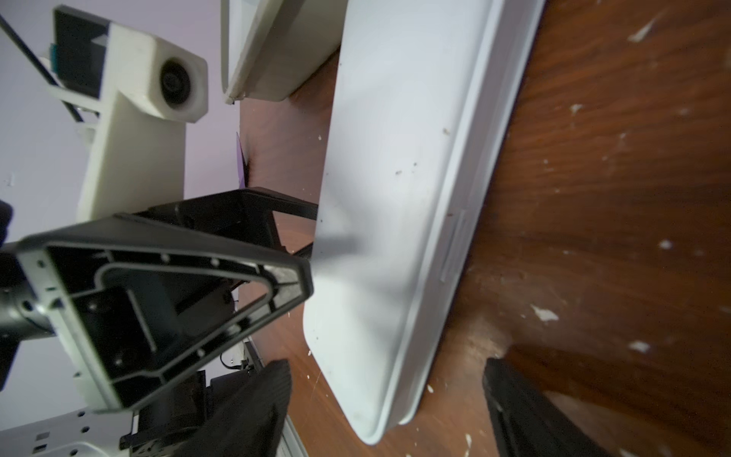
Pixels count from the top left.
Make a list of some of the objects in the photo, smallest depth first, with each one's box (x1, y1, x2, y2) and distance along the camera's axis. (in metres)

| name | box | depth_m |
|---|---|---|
| white plastic container | [303, 0, 544, 444] | 0.085 |
| white plastic container | [221, 0, 347, 104] | 0.182 |

